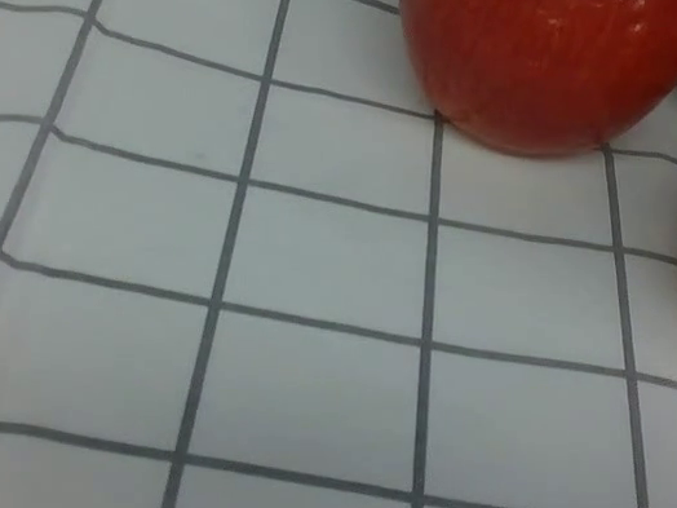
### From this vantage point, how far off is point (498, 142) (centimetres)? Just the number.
29.4

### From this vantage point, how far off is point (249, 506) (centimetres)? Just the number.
21.9

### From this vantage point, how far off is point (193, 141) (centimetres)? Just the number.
28.3

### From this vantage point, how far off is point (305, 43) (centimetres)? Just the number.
31.8

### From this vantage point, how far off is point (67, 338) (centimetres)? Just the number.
23.6

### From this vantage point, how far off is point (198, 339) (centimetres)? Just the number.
24.3

